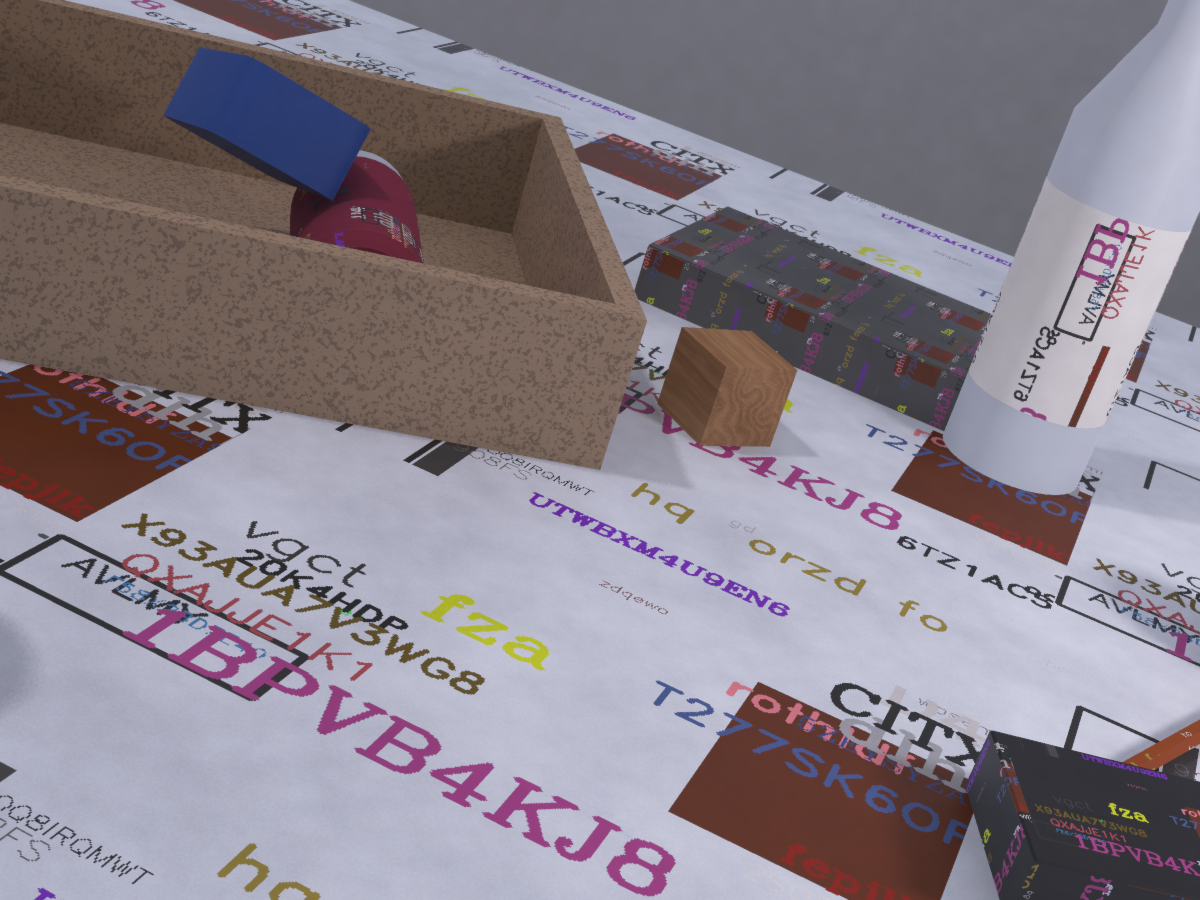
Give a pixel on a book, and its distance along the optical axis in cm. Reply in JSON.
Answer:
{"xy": [818, 310], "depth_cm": 98.2}

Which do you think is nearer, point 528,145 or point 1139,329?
point 1139,329

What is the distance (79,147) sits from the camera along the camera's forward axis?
0.973 meters

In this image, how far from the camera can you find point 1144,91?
84.6 cm

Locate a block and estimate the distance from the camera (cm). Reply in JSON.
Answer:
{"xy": [726, 387], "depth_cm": 84.3}

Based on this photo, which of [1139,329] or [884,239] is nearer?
[1139,329]

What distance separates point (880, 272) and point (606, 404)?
1.159 feet

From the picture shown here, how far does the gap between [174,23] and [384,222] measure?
531 mm

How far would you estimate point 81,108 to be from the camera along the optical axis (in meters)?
0.976

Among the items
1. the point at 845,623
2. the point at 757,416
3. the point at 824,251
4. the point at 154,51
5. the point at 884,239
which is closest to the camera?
the point at 845,623

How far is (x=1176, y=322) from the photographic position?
1.295 metres

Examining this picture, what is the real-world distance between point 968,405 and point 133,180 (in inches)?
18.19

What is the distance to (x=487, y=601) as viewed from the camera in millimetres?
668

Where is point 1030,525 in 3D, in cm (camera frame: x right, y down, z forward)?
(21.5, 3.8, 88.0)

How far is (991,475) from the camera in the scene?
921mm

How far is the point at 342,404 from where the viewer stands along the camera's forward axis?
0.765 meters

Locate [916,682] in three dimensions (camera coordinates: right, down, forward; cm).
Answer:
(12.6, 9.3, 70.5)

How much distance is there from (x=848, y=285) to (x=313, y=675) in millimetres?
536

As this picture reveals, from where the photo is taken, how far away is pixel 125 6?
1.264 metres
